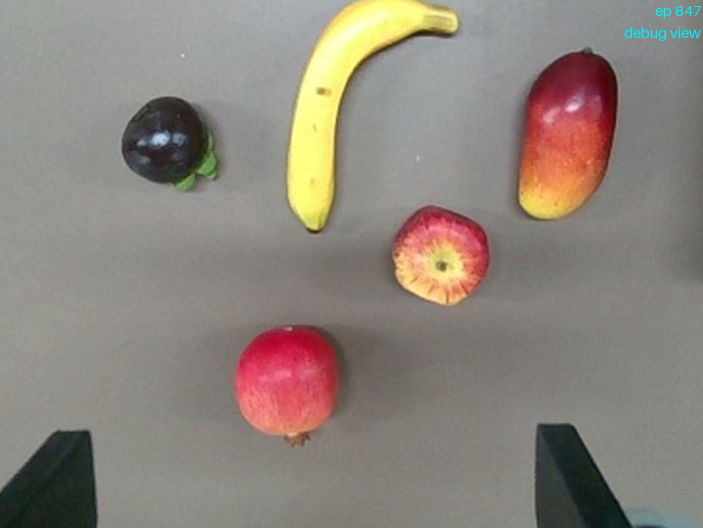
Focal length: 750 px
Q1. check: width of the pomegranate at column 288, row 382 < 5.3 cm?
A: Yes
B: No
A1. B

